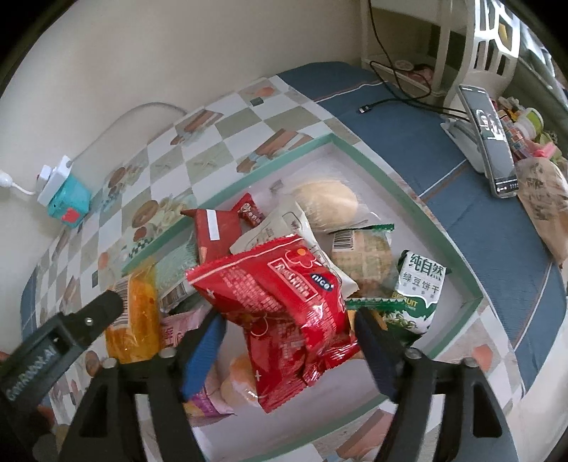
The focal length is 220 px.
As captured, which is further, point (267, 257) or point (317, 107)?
point (317, 107)

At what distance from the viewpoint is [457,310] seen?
0.495ft

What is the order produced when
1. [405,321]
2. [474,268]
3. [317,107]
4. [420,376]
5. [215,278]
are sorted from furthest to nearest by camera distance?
1. [317,107]
2. [474,268]
3. [405,321]
4. [215,278]
5. [420,376]

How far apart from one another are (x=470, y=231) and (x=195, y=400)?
0.305 m

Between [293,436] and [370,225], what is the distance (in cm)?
19.3

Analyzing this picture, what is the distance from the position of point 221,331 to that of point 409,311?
128mm

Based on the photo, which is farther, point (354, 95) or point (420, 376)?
point (354, 95)

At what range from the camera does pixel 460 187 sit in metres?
0.196

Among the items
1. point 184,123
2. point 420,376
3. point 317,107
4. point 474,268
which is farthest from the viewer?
point 184,123

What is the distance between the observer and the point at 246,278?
96mm

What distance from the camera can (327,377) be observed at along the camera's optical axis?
0.153 metres

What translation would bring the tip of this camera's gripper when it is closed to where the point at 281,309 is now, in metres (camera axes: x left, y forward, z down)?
(0.004, -0.039, -0.012)

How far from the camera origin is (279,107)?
29.0 cm

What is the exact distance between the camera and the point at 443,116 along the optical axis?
0.770 ft

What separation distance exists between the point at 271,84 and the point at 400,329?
42.0 centimetres

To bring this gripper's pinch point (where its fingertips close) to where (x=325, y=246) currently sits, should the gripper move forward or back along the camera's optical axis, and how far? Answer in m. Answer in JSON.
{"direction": "forward", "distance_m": 0.057}

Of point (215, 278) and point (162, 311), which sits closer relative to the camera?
point (215, 278)

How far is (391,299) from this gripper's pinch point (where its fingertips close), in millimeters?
74

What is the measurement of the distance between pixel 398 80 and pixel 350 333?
0.436m

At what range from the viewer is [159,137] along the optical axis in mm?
320

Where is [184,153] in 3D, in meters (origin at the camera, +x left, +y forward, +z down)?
(0.159, 0.286, -0.149)

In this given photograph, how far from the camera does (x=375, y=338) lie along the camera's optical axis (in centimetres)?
8.0

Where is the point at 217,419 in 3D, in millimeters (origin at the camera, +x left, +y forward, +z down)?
(55, 127, 133)

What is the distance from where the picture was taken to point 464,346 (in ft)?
0.454

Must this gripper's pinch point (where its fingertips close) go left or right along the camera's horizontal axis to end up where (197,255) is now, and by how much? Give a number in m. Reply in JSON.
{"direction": "left", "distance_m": 0.083}

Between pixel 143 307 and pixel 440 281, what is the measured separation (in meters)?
0.240

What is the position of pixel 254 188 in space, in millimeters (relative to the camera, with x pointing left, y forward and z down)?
(35, 221, -66)
